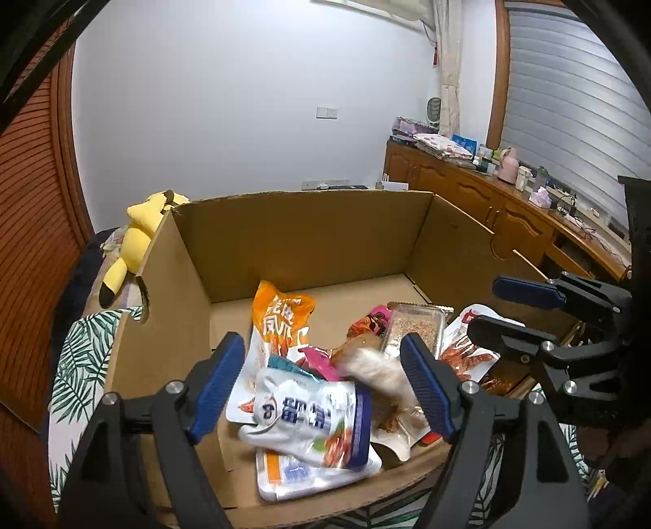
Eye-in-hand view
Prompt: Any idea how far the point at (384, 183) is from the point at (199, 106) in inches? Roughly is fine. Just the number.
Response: 61

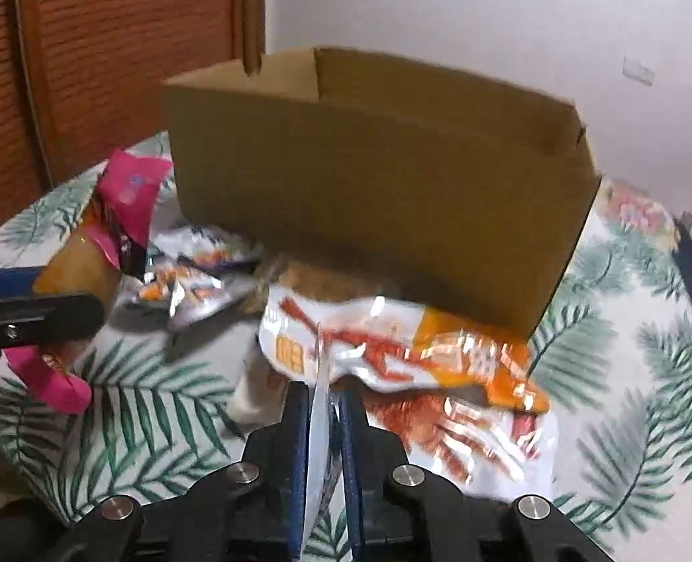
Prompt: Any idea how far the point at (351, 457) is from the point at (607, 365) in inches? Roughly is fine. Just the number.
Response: 10

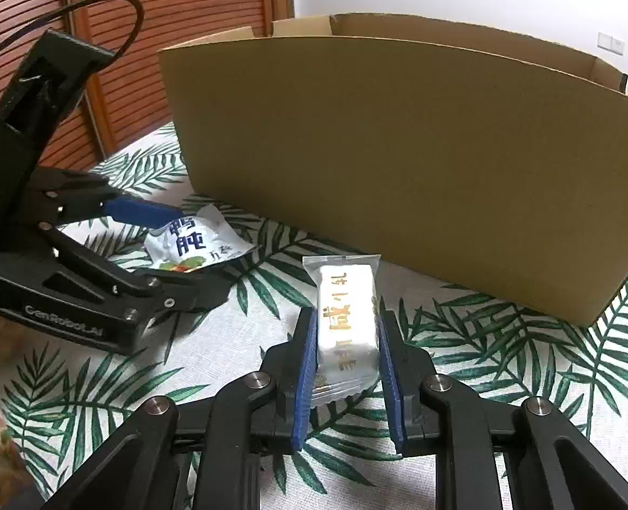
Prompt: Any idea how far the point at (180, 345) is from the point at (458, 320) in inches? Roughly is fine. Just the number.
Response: 6

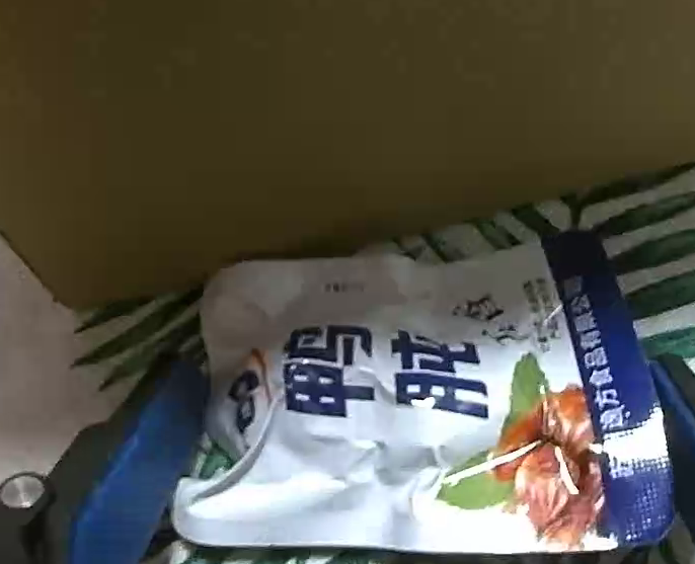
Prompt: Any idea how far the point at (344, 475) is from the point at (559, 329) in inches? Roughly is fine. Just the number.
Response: 2

